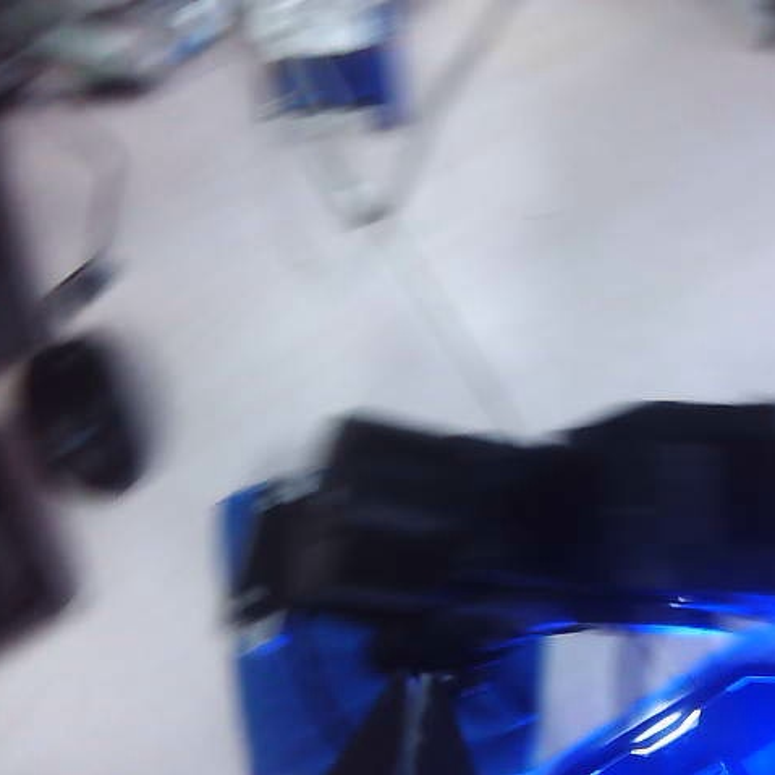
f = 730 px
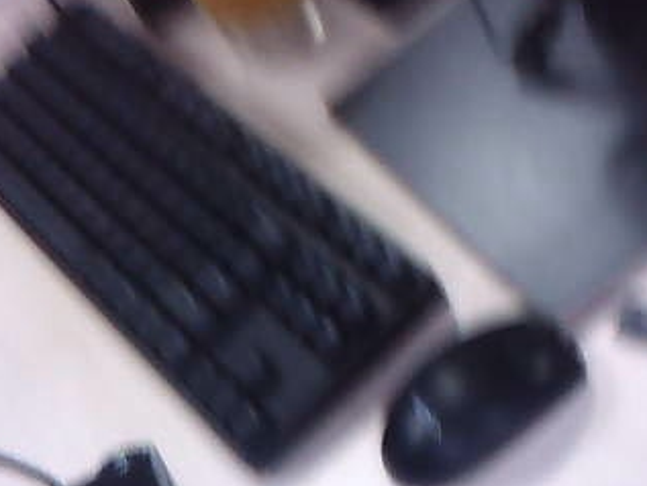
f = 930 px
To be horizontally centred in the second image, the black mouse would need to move left.
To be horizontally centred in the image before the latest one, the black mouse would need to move right.
